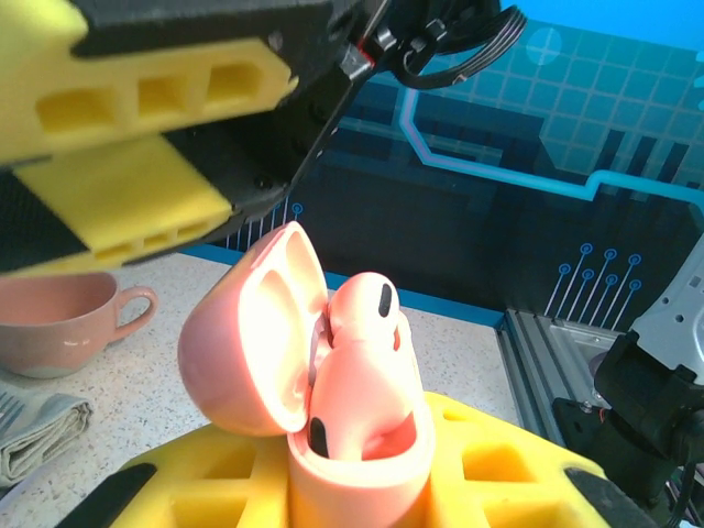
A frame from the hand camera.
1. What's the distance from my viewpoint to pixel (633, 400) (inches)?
13.7 in
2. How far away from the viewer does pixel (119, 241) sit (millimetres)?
110 mm
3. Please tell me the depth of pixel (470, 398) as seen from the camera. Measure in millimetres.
479 mm
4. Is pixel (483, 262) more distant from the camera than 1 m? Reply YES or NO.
NO
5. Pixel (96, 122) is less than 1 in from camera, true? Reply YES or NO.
NO
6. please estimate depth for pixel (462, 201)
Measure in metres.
0.637 m
